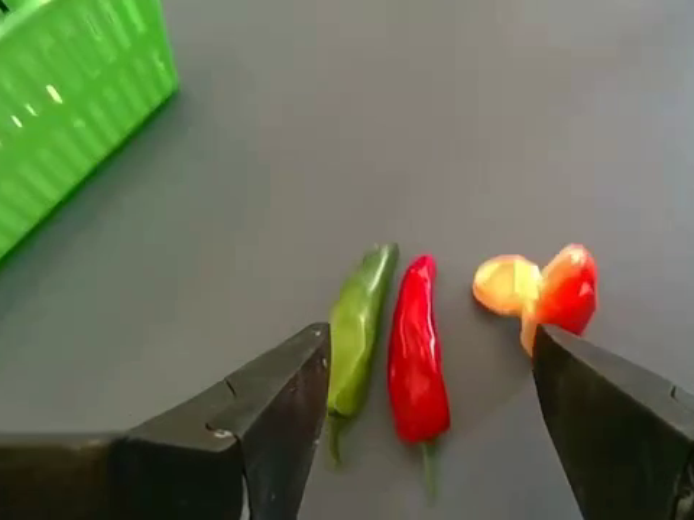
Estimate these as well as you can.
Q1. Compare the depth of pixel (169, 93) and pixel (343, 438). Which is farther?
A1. pixel (169, 93)

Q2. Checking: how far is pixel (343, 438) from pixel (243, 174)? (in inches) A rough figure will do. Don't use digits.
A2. four inches

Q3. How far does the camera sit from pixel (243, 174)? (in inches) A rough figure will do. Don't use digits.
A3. six inches

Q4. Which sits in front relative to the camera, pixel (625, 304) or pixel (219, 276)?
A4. pixel (625, 304)

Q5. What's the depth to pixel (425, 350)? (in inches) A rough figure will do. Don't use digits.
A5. five inches

